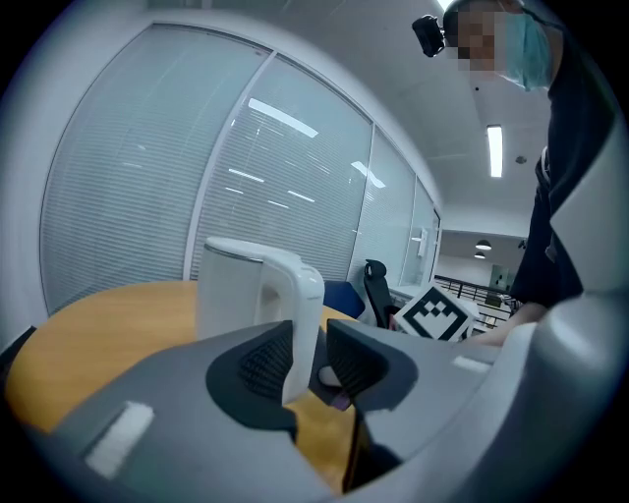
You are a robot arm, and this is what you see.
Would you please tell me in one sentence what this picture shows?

A fisheye view from a gripper shows its dark jaws at a white kettle-like container on a round wooden-coloured table, with a person in a face mask standing to the right in an office-like room.

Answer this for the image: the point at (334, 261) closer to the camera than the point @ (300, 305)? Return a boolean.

false

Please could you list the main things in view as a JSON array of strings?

["gripper with dark jaws", "white kettle-like container", "round wooden-coloured table", "person wearing a face mask", "black and white square marker", "glass partition with blinds", "chair", "ceiling lights"]

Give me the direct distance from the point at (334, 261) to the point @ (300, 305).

about 1.022 m

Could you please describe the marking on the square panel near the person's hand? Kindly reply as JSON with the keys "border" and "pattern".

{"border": "black diamond-shaped outline on a white background", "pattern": "black and white blocky squares, like a fiducial marker"}

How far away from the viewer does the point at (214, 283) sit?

about 0.150 m

